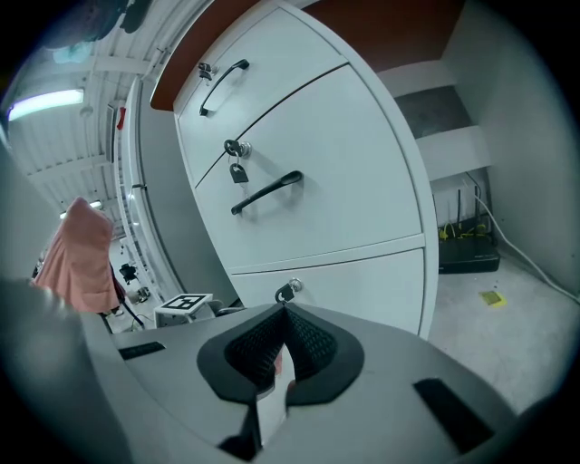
Which one is farther, camera-wise: the small key lock at (287, 291) or the spot at pixel (216, 203)?
a: the small key lock at (287, 291) b: the spot at pixel (216, 203)
b: the spot at pixel (216, 203)
Which object lies further away from the lens, the spot at pixel (336, 257) or the spot at pixel (317, 322)?
a: the spot at pixel (317, 322) b: the spot at pixel (336, 257)
b: the spot at pixel (336, 257)
the camera and the spot at pixel (317, 184) less than 0.09 metres apart?
a: Yes b: No
b: No
